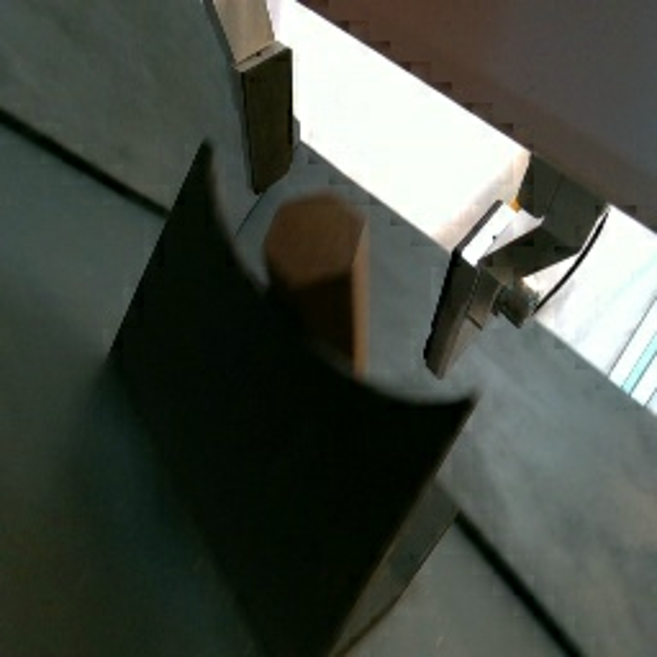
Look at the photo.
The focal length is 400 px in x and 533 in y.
camera-to-point at (137,635) distance = 8.9 cm
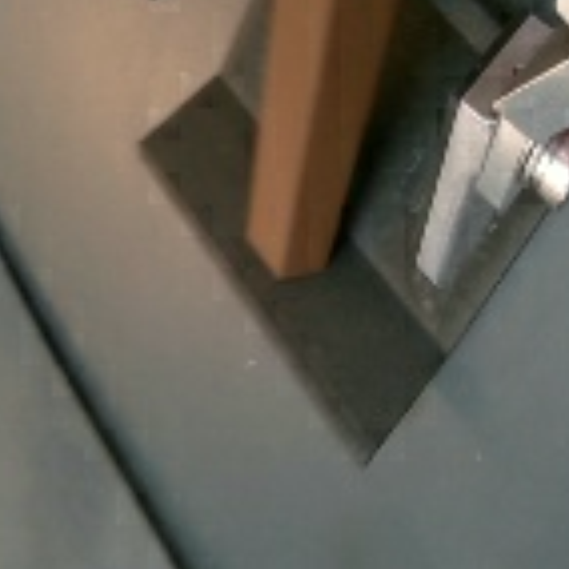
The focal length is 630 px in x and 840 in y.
camera-to-point at (438,518) distance = 23.2 cm
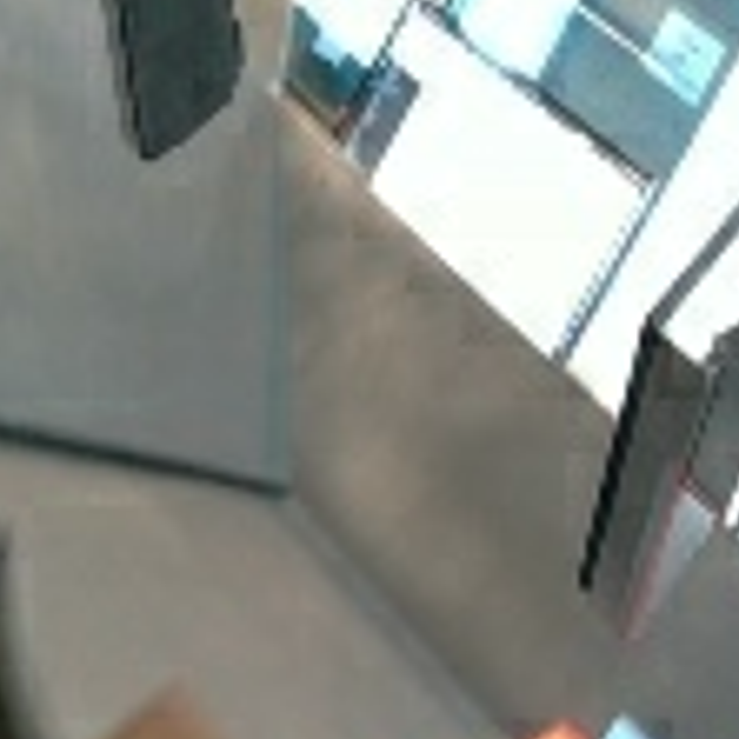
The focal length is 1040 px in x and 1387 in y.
camera-to-point at (382,615) distance = 59.0 cm
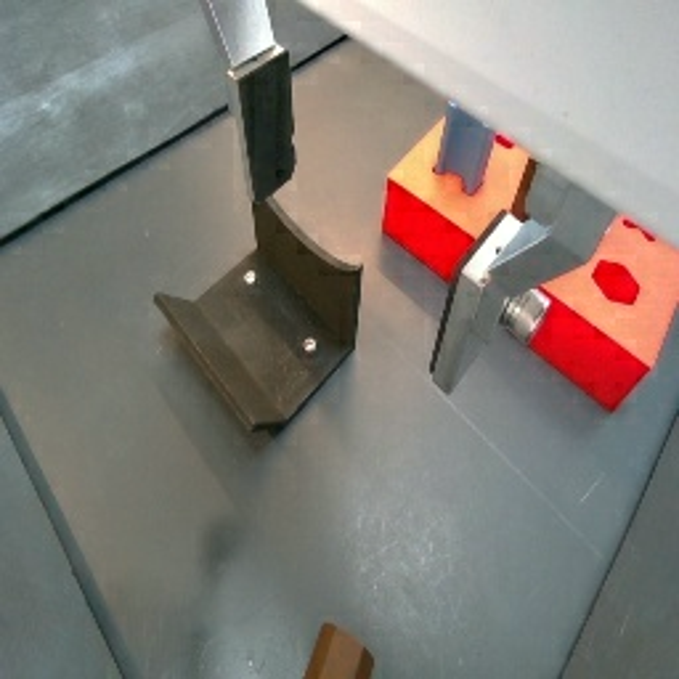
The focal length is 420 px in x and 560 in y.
camera-to-point at (322,147) distance = 46.2 cm
